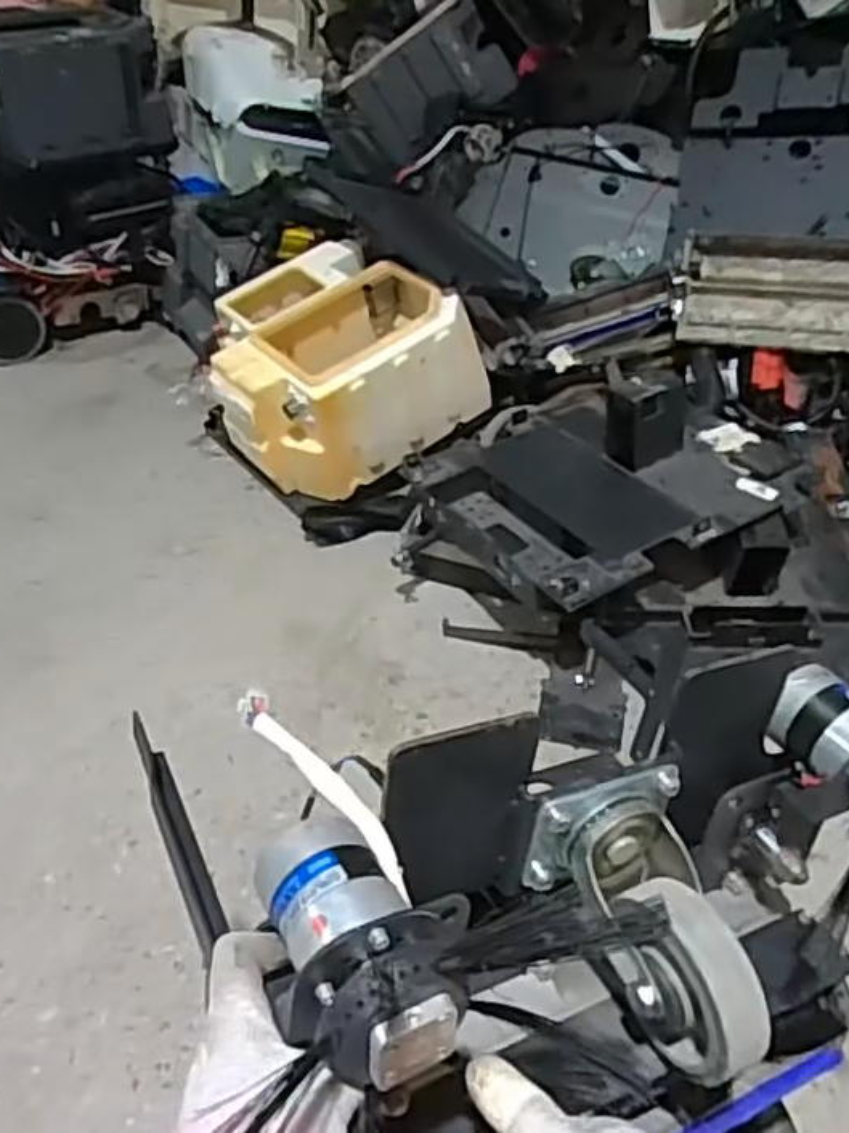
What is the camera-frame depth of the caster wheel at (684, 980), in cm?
49.8
